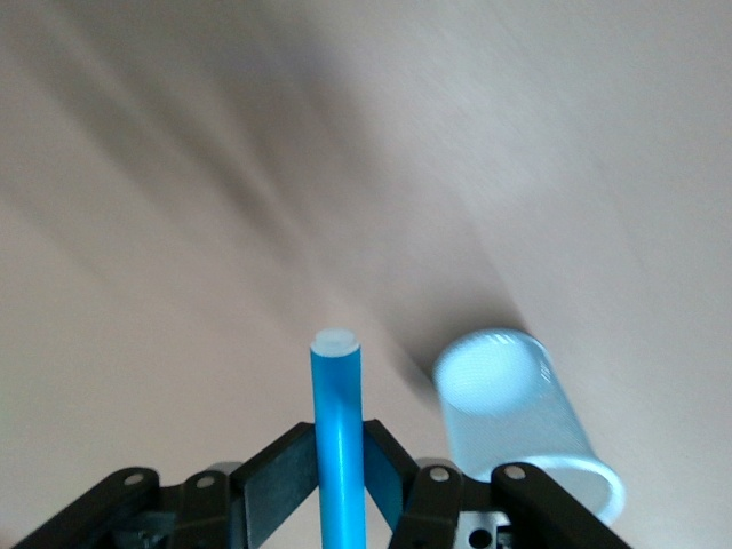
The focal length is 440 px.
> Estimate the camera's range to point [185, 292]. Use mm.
Depth: 275 mm.
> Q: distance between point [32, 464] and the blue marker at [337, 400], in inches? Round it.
roughly 15 in
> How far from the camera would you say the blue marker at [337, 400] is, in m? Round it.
Depth: 0.13 m.
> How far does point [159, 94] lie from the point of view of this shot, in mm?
About 212 mm.
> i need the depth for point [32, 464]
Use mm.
The depth is 373 mm.
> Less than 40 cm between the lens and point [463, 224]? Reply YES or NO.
YES
